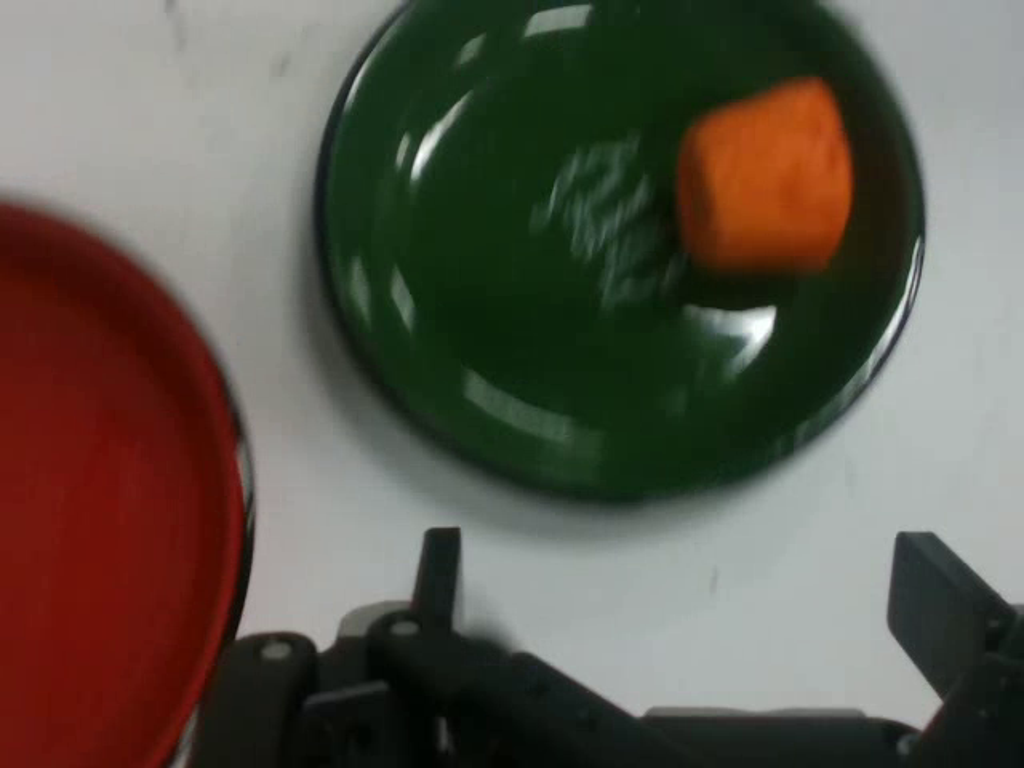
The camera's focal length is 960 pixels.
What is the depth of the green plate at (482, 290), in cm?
36.6
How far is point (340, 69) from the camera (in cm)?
40.7
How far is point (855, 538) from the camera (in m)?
0.361
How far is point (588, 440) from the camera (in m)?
0.355
